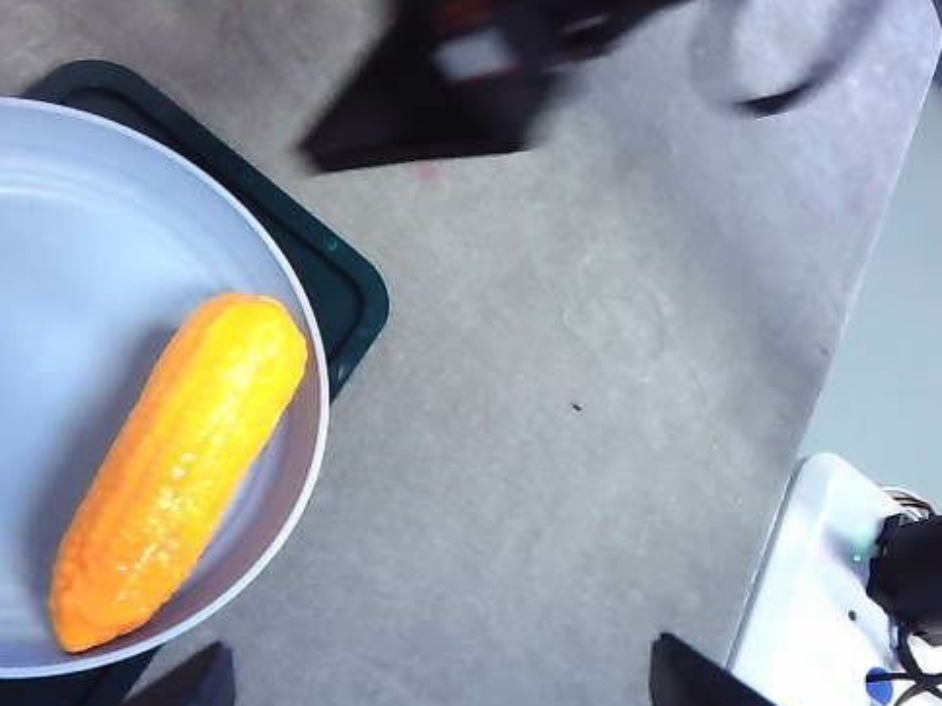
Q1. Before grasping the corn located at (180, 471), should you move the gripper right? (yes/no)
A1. No.

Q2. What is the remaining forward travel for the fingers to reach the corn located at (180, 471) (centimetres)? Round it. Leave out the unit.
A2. 17

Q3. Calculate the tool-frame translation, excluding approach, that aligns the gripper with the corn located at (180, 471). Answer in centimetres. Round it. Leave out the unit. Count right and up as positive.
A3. [-9, -4]

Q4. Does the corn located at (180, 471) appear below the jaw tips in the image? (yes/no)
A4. No.

